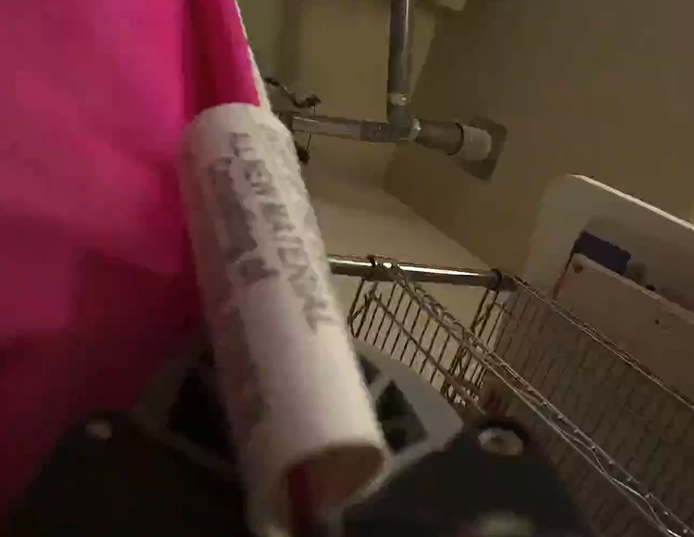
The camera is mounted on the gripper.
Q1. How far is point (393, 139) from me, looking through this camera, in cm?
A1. 247.5 cm

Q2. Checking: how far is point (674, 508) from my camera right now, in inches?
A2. 23.8 in

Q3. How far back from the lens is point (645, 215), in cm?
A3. 73.4 cm

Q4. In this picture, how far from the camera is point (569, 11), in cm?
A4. 220.7 cm

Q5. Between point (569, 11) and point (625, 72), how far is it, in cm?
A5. 44.7 cm

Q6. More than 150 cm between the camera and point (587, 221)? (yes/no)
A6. no

